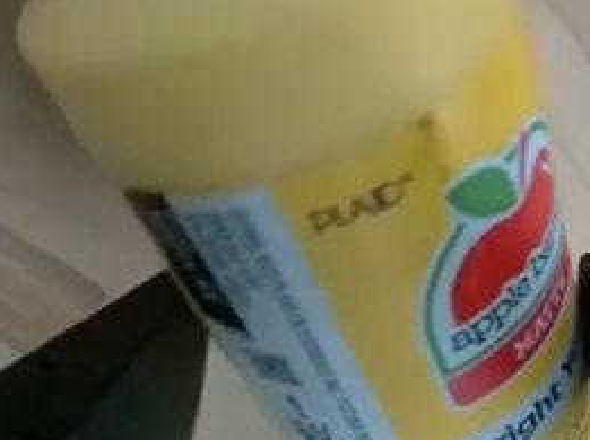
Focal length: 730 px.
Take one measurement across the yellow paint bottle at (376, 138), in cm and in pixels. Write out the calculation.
Physical span ≈ 4.3 cm
Endpoints: (122, 183), (539, 110)
Span in pixels = √((539 - 122)² + (183 - 110)²) = 423 px
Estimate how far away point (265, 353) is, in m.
0.08
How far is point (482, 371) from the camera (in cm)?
8.2
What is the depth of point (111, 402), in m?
0.07
